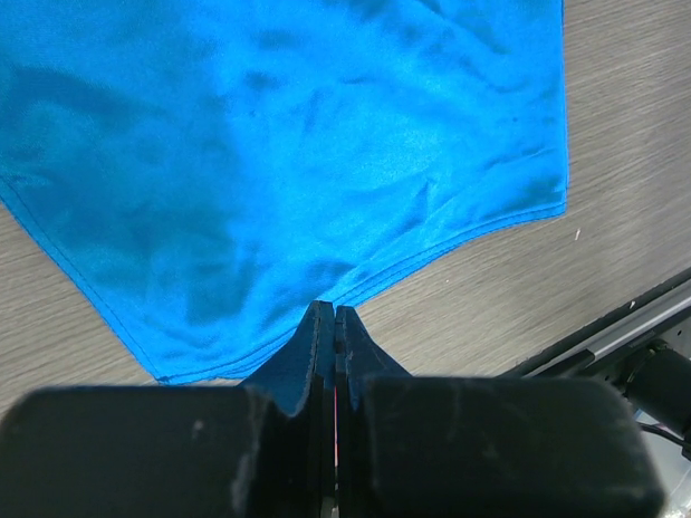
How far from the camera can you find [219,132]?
0.168 meters

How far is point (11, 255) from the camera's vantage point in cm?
15.7

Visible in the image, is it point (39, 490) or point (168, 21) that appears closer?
point (39, 490)

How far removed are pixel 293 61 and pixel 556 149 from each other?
0.540 ft

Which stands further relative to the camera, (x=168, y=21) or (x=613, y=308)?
(x=613, y=308)

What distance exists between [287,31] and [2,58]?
93mm

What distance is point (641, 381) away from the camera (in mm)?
393

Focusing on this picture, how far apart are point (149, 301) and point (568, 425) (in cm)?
18.3

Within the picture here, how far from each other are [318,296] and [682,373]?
351mm

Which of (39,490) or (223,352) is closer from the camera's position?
(39,490)

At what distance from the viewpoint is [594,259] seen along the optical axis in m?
0.326

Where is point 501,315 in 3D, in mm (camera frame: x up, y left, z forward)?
(-39, -108, 303)

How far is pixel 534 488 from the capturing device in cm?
2.9

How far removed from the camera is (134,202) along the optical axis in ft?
0.543

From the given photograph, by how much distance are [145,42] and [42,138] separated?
0.157ft

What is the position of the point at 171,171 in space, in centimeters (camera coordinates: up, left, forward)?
(3.3, 6.6, 16.6)

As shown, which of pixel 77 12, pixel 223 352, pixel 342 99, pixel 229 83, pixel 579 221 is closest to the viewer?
pixel 77 12

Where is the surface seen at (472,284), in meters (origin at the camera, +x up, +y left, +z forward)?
(-0.016, -0.080, 0.276)

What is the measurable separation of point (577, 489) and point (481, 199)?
22.9 centimetres

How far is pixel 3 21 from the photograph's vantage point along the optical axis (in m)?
0.130

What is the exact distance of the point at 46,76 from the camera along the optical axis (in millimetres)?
140

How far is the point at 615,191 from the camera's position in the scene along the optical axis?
30.2 centimetres

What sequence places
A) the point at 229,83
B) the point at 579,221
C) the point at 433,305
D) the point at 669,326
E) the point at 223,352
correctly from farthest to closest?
the point at 669,326, the point at 579,221, the point at 433,305, the point at 223,352, the point at 229,83
